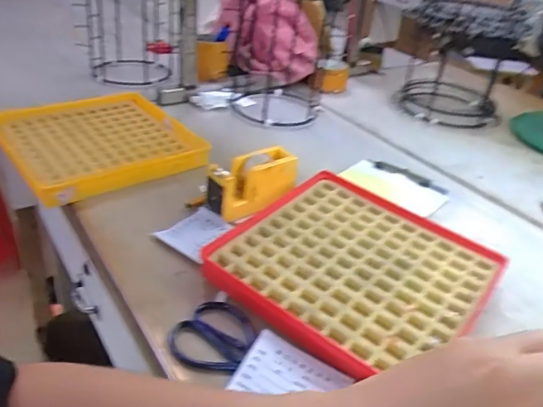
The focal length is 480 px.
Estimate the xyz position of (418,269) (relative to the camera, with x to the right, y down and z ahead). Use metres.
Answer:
(0.170, 0.076, 0.571)

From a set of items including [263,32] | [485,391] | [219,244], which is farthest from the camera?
[263,32]

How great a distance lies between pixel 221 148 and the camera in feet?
3.079

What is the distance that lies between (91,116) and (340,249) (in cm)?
45.2

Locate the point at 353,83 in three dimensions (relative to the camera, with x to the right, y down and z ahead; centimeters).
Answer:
(19.4, -28.3, 114.0)

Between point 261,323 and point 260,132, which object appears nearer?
point 261,323

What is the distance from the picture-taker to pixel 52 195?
891 mm

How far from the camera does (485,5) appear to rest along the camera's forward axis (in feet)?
2.936

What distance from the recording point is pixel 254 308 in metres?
0.493

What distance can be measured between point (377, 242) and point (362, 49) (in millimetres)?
751

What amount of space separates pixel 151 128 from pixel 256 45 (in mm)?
391

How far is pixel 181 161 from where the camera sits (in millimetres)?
730

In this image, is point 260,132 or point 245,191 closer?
point 245,191

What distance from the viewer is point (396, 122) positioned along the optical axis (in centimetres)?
97.6

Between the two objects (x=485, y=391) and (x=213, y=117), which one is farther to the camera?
(x=213, y=117)

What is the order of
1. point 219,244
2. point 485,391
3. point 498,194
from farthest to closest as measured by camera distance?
point 498,194, point 219,244, point 485,391

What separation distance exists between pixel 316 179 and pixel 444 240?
0.605 ft

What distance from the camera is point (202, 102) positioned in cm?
92.3

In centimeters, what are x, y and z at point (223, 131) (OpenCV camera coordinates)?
(-9.3, -14.1, 93.2)

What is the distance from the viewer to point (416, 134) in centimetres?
96.2

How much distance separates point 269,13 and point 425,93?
1.266 ft

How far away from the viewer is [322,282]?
533 millimetres

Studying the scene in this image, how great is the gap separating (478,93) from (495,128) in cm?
11.0
